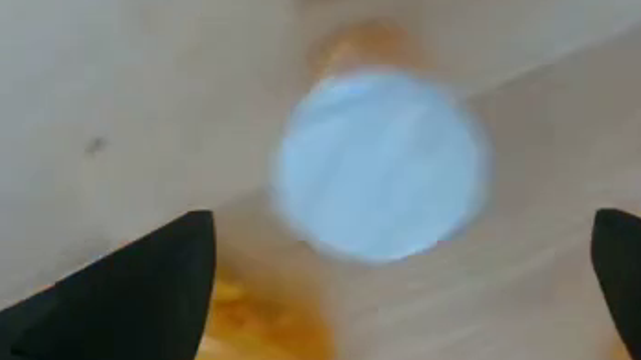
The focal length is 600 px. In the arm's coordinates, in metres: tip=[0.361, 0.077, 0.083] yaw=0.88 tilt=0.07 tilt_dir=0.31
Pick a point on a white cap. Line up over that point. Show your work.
White cap: at (382, 151)
Spot straight below the gripper: (392, 180)
Gap right in the image ≈ -0.002 m
Gap up in the image ≈ 0.007 m
Image right, in the arm's axes = (cos(yaw), sin(yaw)) = (cos(0.88), sin(0.88)) = (0.637, 0.771)
Image up, in the arm's axes = (-sin(yaw), cos(yaw)) = (-0.771, 0.637)
Move = gap right × image right + gap up × image up = -0.002 × (0.637, 0.771) + 0.007 × (-0.771, 0.637) = (-0.007, 0.003) m
New position = tip + move = (0.361, 0.077) + (-0.007, 0.003) = (0.354, 0.080) m
Length of the move = √((-0.007)² + 0.003²) = 0.008 m
Lined up already (within 0.02 m)? 0.008 < 0.02, so yes
